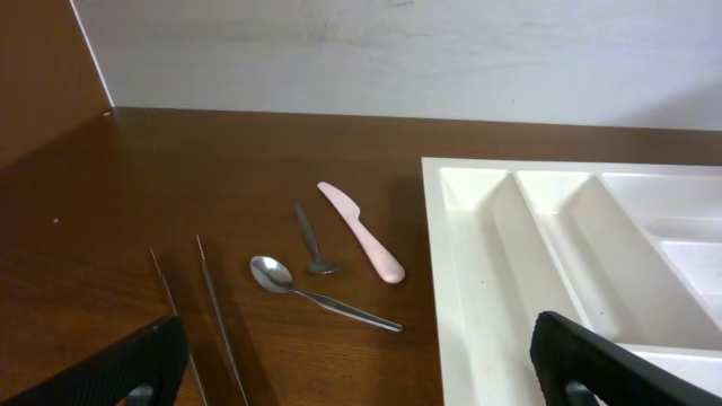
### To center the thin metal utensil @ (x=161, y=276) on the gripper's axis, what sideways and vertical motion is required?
left: 18.1 centimetres and down: 13.1 centimetres

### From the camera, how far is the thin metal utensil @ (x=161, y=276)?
32.8 centimetres

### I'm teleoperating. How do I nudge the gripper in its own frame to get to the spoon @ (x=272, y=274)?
left: 8.0 centimetres, down: 12.8 centimetres and forward: 19.5 centimetres

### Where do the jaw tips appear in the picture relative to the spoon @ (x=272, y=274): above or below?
below

